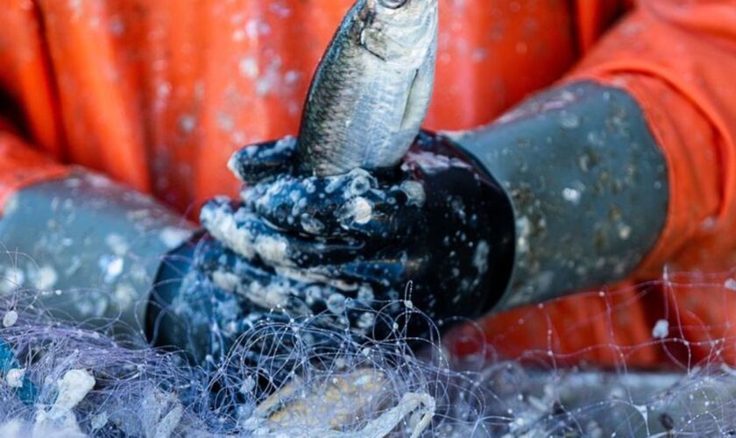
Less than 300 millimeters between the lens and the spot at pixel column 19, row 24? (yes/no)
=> No.
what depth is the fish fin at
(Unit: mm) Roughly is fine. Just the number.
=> 509
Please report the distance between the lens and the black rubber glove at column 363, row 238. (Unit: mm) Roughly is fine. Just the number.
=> 527
